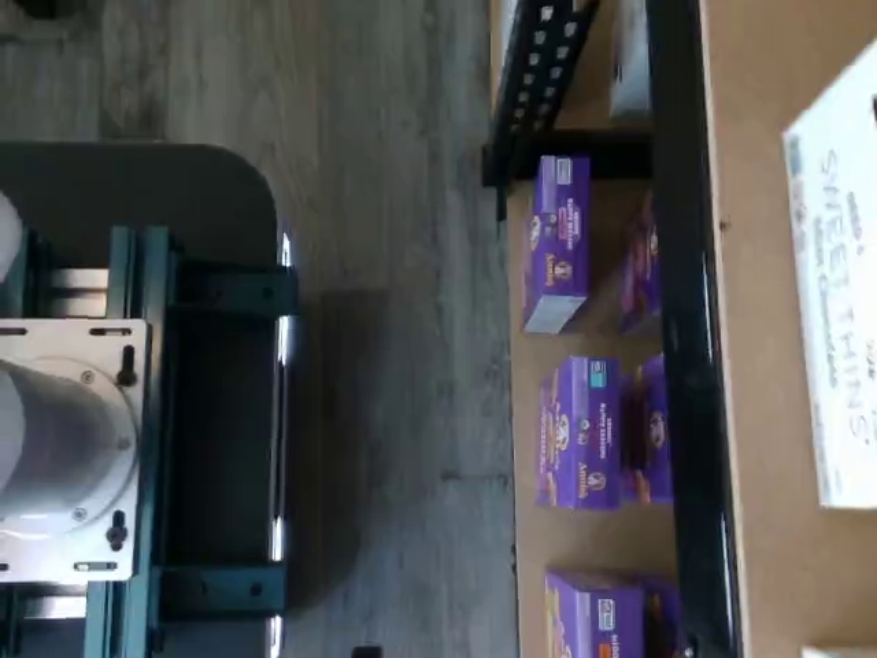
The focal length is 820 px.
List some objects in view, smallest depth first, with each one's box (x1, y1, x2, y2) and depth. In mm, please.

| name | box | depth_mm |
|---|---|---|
| white cardboard box | [784, 44, 877, 509] | 284 |
| purple snack box | [545, 572, 645, 658] | 727 |
| purple snack box | [537, 356, 622, 510] | 754 |
| purple snack box | [522, 156, 591, 333] | 785 |
| purple snack box | [622, 355, 673, 503] | 823 |
| purple snack box | [621, 193, 662, 333] | 883 |
| white cardboard box | [610, 0, 651, 118] | 967 |

